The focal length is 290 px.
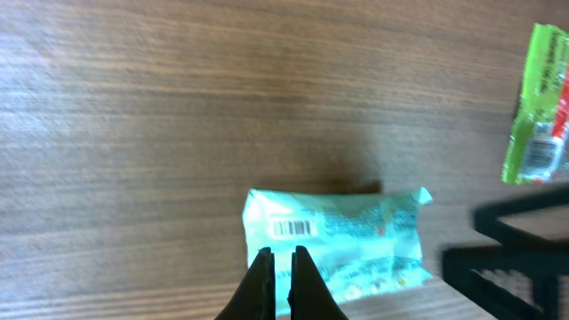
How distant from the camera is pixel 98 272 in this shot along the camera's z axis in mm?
169

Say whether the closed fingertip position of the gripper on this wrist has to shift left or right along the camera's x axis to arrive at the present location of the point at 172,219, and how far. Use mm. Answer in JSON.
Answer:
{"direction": "left", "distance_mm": 69}

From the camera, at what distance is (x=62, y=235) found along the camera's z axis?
161 millimetres

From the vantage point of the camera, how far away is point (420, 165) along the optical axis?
0.232 metres

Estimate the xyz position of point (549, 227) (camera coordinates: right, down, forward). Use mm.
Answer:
(266, 67, 287)

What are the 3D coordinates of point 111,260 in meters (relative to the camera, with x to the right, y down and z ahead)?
(-0.104, 0.059, 0.170)

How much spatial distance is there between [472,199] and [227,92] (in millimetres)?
228

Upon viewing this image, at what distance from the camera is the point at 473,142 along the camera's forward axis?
247 mm

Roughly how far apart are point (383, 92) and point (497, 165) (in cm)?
13.8

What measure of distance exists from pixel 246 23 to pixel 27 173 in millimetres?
150

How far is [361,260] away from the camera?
18.4 centimetres

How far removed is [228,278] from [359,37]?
0.190 meters

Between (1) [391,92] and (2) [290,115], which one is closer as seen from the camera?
(2) [290,115]

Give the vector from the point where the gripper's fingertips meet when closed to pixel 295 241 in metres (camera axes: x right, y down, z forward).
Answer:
(0.007, 0.016, 0.081)

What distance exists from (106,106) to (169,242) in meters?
0.088

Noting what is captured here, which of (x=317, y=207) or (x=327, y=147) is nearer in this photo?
(x=317, y=207)

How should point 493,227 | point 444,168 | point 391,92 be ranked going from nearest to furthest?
1. point 493,227
2. point 391,92
3. point 444,168

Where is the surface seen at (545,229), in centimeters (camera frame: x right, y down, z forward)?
(26.0, 6.9, 28.5)

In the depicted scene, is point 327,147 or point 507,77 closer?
point 327,147

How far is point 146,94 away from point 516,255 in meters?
0.194

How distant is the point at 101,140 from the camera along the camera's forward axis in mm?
162

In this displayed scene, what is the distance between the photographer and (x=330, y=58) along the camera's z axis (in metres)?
0.199

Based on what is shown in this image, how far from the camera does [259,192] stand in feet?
0.605

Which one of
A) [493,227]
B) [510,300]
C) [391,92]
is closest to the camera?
[510,300]

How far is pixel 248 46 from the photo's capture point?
182 mm

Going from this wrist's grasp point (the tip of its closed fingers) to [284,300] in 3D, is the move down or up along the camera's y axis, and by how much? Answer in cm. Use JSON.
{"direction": "down", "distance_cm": 5.5}

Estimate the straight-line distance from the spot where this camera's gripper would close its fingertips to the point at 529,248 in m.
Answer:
0.092
